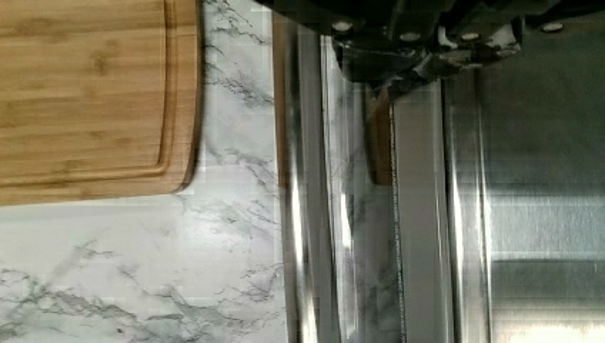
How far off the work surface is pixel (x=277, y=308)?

0 centimeters

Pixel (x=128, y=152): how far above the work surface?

2 centimeters

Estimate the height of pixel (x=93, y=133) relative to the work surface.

2 centimeters

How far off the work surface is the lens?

38 centimeters

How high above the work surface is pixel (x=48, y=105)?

2 centimeters

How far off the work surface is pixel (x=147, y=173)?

2 centimeters

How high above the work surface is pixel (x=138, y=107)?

2 centimeters

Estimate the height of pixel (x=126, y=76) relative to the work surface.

2 centimeters

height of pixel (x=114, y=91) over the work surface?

2 centimeters

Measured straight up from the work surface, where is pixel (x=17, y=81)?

2 centimeters

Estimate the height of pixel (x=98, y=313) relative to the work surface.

0 centimeters

